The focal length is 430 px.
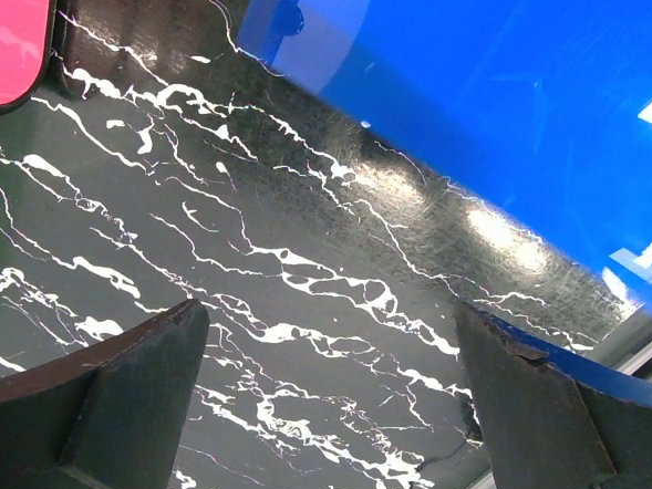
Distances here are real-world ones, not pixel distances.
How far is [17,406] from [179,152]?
0.714 feet

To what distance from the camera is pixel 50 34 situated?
23.8 cm

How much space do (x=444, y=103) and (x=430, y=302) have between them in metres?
0.122

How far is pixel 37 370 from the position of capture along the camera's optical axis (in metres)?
0.080

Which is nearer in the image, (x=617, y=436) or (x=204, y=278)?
(x=617, y=436)

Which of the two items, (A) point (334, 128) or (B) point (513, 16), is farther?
(A) point (334, 128)

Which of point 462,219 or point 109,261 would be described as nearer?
point 462,219

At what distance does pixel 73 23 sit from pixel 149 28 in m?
0.045

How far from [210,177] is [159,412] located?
0.177m

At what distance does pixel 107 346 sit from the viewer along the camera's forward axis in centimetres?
9.7

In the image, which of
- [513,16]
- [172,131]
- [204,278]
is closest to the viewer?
[513,16]

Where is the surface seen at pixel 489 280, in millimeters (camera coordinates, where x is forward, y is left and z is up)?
(260, -100, -22)

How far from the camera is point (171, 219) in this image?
0.922ft

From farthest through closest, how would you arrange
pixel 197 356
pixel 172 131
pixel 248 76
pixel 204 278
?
pixel 204 278 → pixel 172 131 → pixel 248 76 → pixel 197 356

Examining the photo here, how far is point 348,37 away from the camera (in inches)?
8.49

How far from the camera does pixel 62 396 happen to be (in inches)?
2.80

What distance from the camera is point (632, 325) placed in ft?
0.841

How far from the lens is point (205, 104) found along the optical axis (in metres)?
0.245

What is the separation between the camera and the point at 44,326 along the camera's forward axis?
0.344 meters

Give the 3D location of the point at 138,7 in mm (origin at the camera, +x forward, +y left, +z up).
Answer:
(229, 98, 125)

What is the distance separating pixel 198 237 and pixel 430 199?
0.149 m

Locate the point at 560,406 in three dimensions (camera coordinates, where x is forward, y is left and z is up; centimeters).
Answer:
(7.8, -4.4, -3.0)
